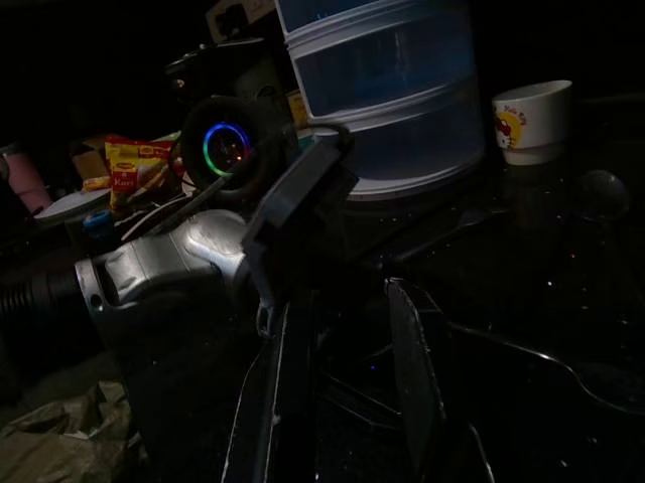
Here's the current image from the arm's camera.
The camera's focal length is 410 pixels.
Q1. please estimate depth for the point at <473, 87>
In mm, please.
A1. It's roughly 489 millimetres from the lens.

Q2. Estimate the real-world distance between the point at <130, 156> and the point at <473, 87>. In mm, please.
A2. Close to 750 millimetres.

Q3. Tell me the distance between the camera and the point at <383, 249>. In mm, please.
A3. The point at <383, 249> sits about 396 millimetres away.

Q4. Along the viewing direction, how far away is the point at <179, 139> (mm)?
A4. It's 551 millimetres away.

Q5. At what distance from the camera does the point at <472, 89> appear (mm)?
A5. Estimated at 489 millimetres.

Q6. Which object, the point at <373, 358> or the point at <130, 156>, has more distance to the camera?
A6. The point at <130, 156> is the farther one.

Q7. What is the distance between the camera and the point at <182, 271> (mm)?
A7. That's 253 millimetres.

